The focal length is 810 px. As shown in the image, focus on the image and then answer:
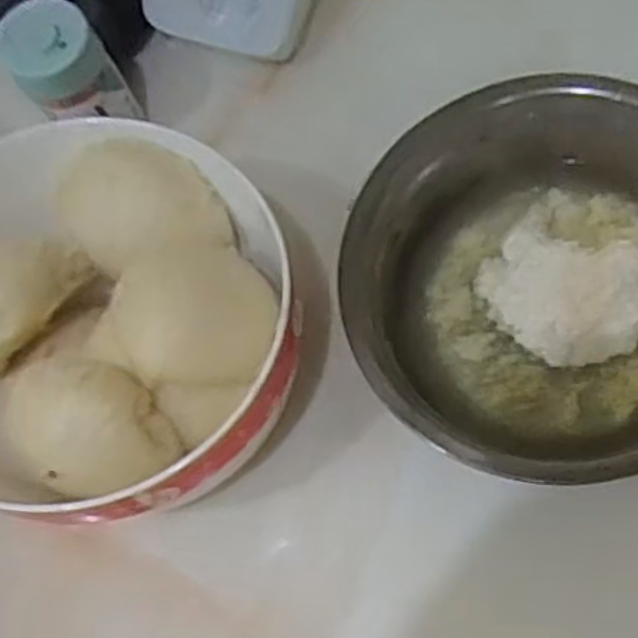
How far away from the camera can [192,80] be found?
0.60 m

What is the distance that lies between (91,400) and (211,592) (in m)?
0.12

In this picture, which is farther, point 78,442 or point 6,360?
point 6,360

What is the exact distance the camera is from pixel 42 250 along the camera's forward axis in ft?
1.50

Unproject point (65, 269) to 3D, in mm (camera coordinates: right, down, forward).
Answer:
(-125, -20, 472)

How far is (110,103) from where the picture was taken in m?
0.54

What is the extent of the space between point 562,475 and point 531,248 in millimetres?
137

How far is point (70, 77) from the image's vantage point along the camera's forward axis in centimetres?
51.4

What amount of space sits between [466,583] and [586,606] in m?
0.07

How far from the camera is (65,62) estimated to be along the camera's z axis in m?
0.51

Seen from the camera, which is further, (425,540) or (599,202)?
(599,202)

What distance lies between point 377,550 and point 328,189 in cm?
23.4

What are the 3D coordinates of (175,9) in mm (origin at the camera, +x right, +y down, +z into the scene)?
(-79, -181, 580)

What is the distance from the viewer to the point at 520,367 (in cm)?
44.4

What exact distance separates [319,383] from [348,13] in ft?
0.83

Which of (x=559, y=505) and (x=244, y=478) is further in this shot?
(x=244, y=478)

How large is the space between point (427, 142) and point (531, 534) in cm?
21.9

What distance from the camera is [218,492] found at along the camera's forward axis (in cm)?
45.7

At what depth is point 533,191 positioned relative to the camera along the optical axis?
0.48 metres

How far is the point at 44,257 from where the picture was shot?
458mm

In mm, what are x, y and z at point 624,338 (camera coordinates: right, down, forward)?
(166, 8, 428)
